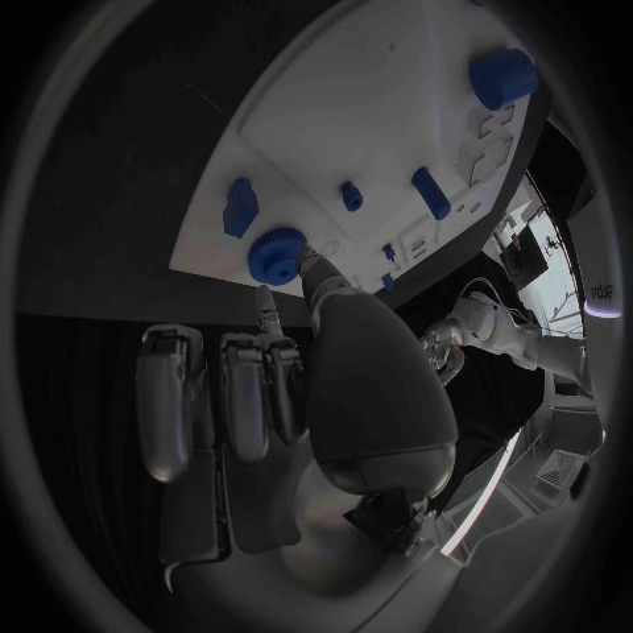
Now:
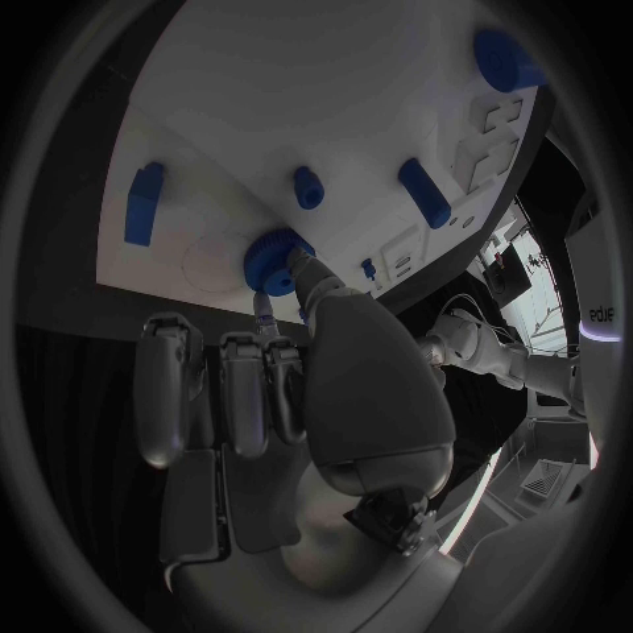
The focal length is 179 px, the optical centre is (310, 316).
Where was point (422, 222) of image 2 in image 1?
[430, 214]
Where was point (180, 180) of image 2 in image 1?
[259, 188]
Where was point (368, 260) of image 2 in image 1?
[388, 244]
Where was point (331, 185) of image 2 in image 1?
[364, 191]
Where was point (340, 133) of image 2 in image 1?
[372, 157]
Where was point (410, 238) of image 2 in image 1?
[424, 224]
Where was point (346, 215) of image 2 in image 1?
[373, 211]
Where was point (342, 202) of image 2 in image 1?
[371, 202]
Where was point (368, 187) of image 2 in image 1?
[389, 190]
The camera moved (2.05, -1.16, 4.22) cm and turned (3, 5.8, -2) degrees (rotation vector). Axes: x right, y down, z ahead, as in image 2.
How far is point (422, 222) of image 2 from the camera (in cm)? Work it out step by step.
In image 1: (430, 214)
Lens distortion: too large to triangulate
Depth ≈ 17.4 cm
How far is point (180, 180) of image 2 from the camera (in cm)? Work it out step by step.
In image 1: (259, 188)
Lens distortion: too large to triangulate
Depth ≈ 6.4 cm
